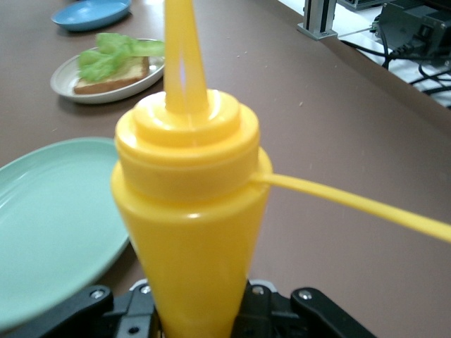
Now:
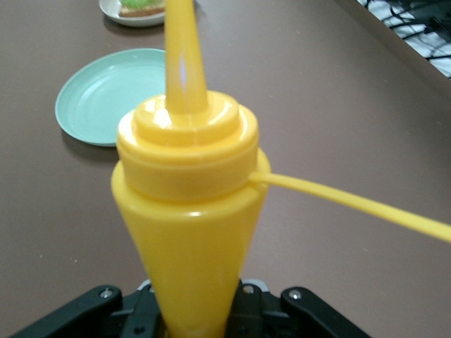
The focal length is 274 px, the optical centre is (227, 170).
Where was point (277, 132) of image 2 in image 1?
[281, 286]
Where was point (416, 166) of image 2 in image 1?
out of view
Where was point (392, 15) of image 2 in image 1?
[424, 79]
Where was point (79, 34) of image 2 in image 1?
[24, 114]
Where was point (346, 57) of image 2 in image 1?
[375, 140]
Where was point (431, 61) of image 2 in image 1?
out of view
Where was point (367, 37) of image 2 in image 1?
[398, 109]
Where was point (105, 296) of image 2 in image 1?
on the gripper
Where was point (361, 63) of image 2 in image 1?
[398, 149]
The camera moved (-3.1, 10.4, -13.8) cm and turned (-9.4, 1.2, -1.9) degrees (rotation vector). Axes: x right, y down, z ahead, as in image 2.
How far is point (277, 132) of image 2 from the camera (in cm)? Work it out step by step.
In image 1: (281, 286)
Lens distortion: small
With the camera's turn undone = (281, 286) rotated by (9.4, -1.2, 1.9) degrees = (269, 237)
Parallax in y = 237 − 132 = 105 px
Pixels from centre = 237 − 170 = 67 px
Depth = (focal length × move down − pixels from centre × move ahead) ÷ parallax = (274 × 10.4 − 67 × (-13.8)) ÷ 105 = (2849.6 − (-924.6)) ÷ 105 = 3774.2 ÷ 105 = 35.9 cm
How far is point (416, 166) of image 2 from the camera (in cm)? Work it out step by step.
In image 1: out of view, so can't triangulate
Estimated depth ≈ 31.2 cm
